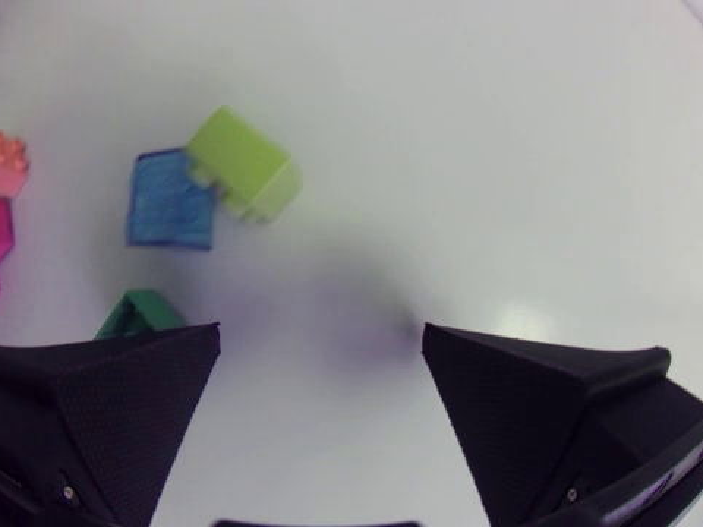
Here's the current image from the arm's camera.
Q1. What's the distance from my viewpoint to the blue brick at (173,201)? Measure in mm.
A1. 100 millimetres.

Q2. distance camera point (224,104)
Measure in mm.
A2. 124 millimetres.

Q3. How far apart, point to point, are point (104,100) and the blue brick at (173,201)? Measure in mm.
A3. 95 millimetres.

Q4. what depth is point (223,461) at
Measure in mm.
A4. 120 millimetres.

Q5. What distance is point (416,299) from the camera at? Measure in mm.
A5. 124 millimetres.

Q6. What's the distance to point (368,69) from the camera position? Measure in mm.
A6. 126 millimetres.

